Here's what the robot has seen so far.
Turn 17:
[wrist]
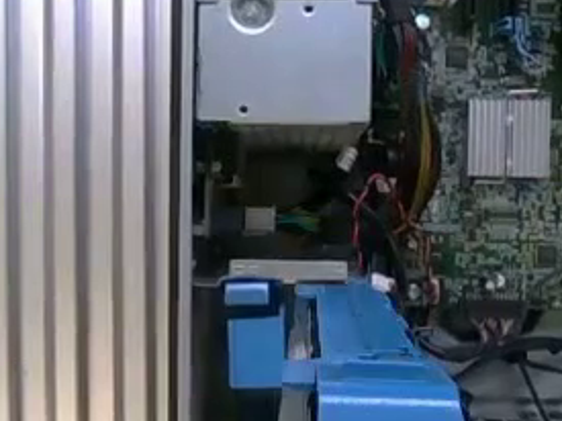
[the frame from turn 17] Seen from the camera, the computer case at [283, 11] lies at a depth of 0.29 meters.
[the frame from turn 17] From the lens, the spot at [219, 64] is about 0.29 meters away.
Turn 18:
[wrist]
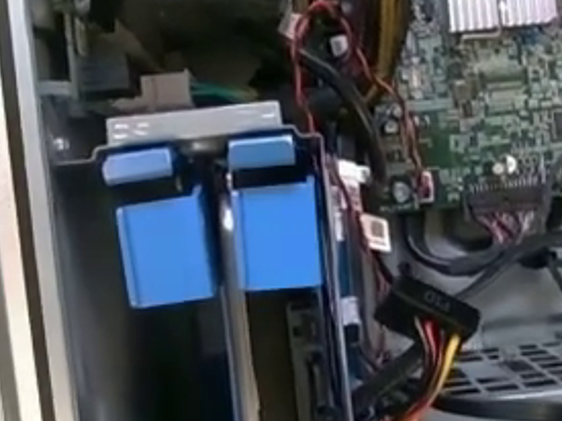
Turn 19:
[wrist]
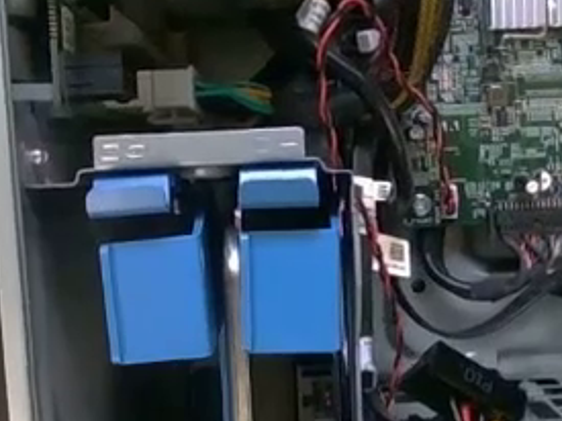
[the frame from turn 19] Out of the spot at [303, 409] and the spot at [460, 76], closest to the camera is the spot at [303, 409].
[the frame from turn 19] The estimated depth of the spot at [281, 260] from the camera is 0.17 meters.
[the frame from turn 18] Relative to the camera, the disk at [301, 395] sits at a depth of 0.21 meters.
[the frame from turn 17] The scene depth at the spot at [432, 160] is 0.38 meters.
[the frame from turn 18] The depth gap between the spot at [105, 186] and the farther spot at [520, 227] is 0.12 meters.
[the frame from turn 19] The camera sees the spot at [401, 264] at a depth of 0.27 meters.
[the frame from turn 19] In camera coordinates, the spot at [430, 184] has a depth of 0.31 meters.
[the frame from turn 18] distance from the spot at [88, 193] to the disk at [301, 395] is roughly 0.08 meters
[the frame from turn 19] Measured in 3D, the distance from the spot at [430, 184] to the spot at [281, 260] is 0.15 meters.
